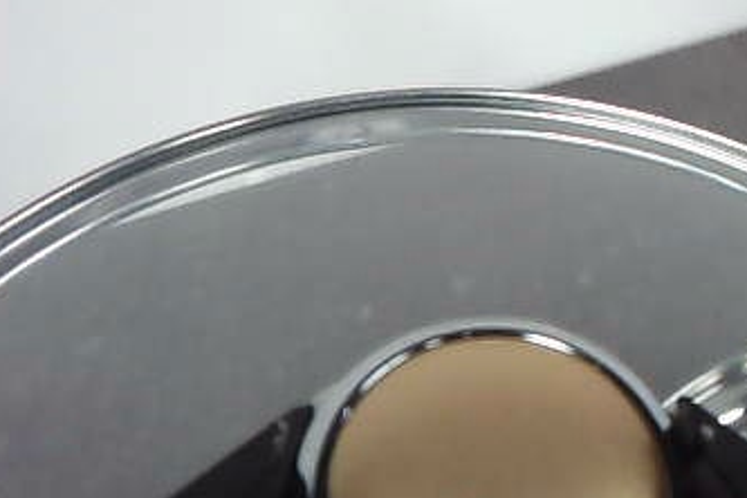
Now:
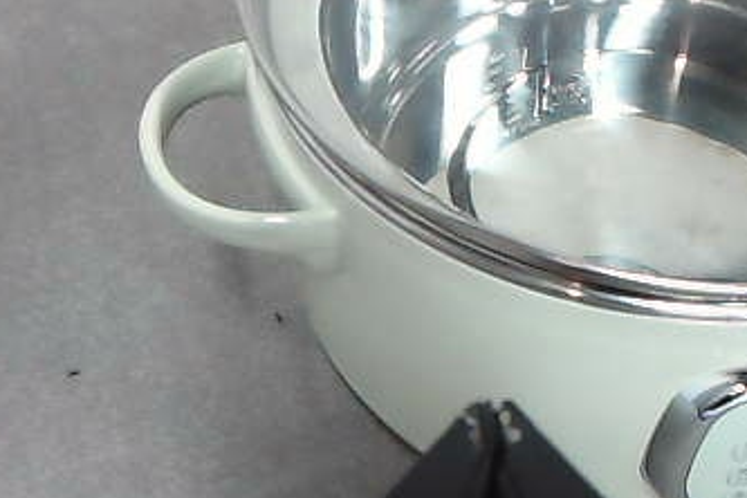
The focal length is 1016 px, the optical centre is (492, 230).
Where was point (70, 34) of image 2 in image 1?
hidden
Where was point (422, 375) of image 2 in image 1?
out of view
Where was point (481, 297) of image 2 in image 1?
out of view
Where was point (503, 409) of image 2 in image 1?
on the gripper
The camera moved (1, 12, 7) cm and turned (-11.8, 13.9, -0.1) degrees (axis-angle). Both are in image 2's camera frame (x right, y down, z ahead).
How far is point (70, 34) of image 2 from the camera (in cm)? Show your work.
In image 1: hidden, so can't triangulate
Depth ~ 47.0 cm
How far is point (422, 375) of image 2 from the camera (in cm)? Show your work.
In image 1: out of view, so can't triangulate
Depth ~ 27.8 cm
